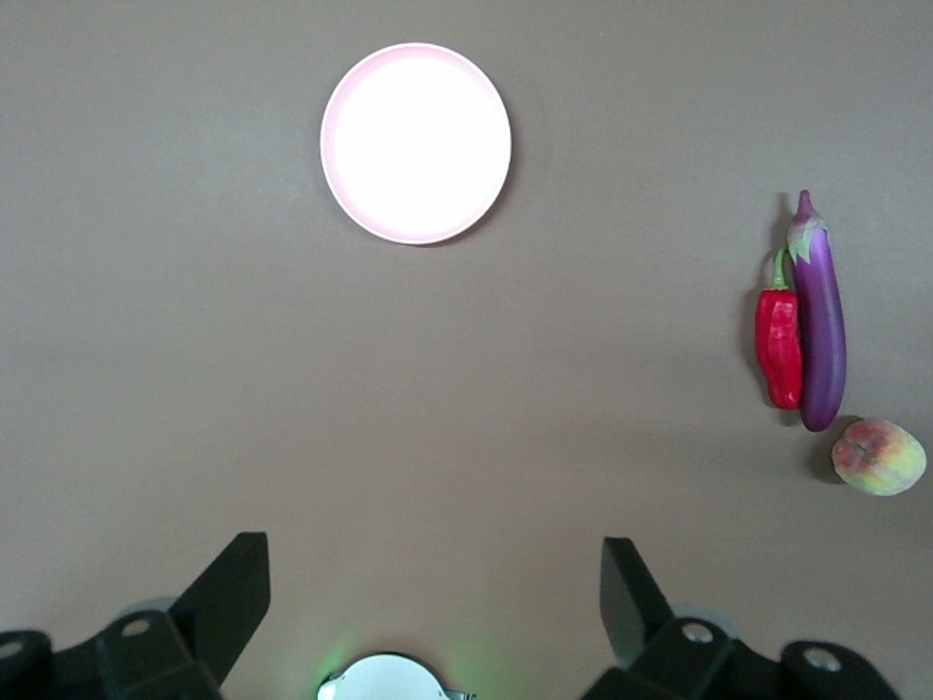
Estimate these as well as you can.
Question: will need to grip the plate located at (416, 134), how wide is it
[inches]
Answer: The width across the plate located at (416, 134) works out to 7.8 in.

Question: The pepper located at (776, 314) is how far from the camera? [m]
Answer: From where the picture was taken, the pepper located at (776, 314) is about 0.575 m away.

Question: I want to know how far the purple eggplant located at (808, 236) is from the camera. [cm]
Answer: The purple eggplant located at (808, 236) appears at a camera distance of 55.5 cm.

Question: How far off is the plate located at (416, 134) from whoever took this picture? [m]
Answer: The distance between the lens and the plate located at (416, 134) is 0.595 m.

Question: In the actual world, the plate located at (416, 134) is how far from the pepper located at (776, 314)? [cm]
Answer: The segment joining the plate located at (416, 134) and the pepper located at (776, 314) has a length of 41.7 cm.

